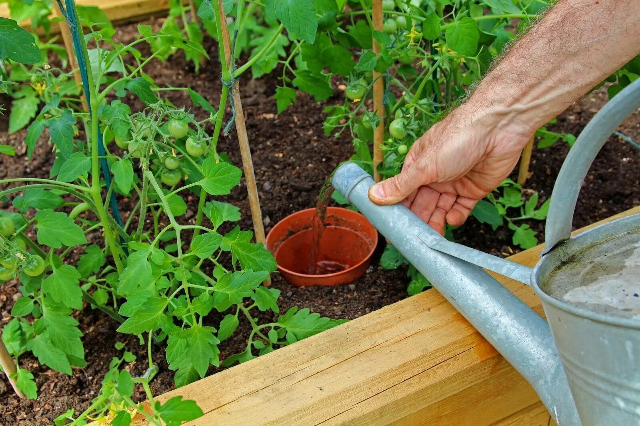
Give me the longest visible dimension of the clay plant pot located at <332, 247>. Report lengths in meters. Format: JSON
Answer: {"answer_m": 0.151}
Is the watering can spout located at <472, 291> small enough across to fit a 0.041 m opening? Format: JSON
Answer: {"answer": false}
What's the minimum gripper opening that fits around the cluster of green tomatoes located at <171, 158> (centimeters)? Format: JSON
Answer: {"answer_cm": 9.6}
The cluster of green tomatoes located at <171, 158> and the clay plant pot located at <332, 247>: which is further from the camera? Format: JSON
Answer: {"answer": "clay plant pot"}
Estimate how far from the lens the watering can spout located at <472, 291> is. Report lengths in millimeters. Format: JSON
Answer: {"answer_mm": 969}
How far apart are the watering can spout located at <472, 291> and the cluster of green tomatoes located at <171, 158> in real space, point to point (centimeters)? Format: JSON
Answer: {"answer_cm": 35.5}
